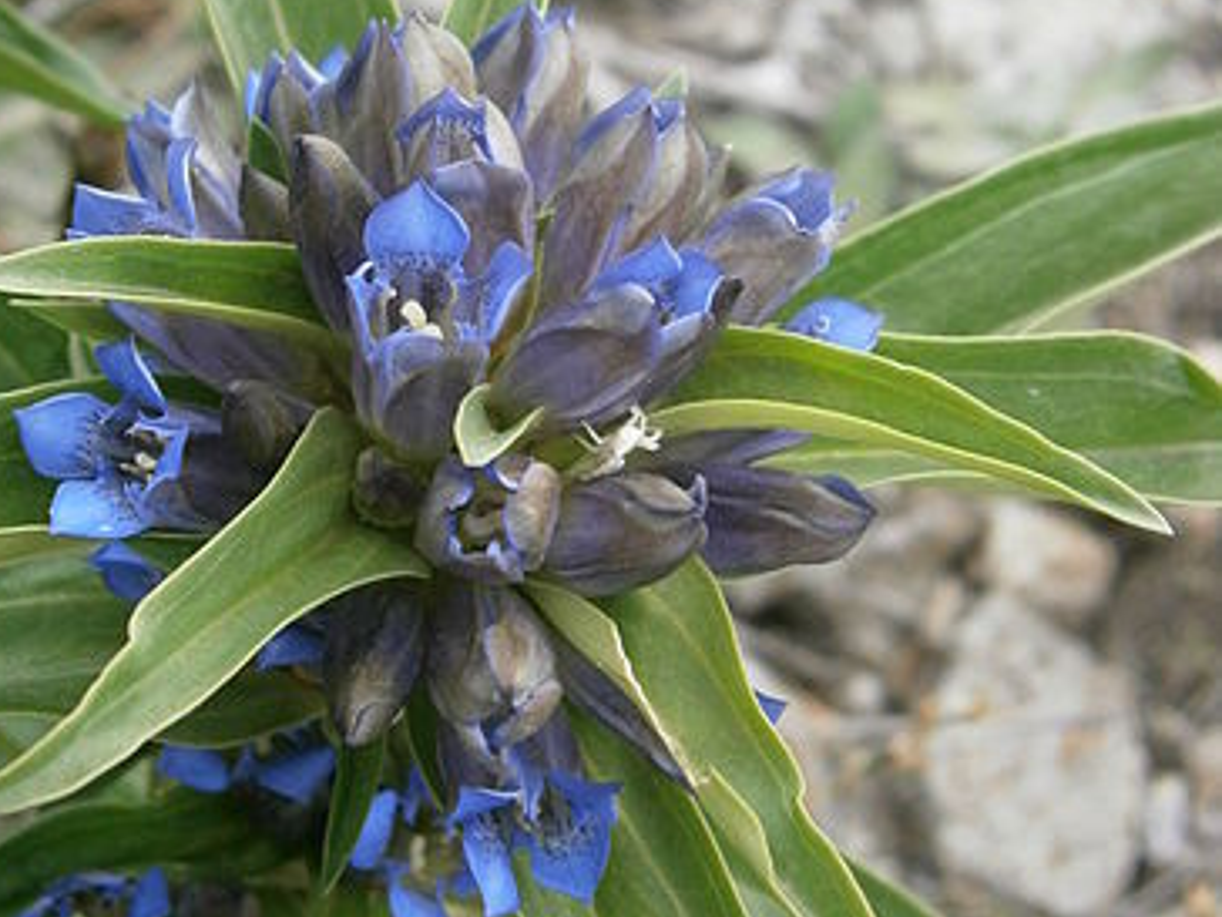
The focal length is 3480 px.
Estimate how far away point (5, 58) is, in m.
0.418
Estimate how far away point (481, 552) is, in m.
0.315
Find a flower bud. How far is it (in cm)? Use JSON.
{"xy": [626, 532], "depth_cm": 31.5}
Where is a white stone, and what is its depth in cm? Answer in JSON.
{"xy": [1035, 764], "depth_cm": 56.7}
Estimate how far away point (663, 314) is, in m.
0.316
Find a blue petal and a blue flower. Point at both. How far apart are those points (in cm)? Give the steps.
Blue petal: pixel (575, 838), depth ~ 32.2 cm
Blue flower: pixel (424, 317), depth ~ 31.4 cm
Gap across the image ~ 5.0 cm
Depth gap = 32.2 - 31.4 = 0.8 cm
Total distance = sqrt(gap across the image**2 + depth gap**2) = sqrt(5.0**2 + 0.8**2) = 5.1 cm
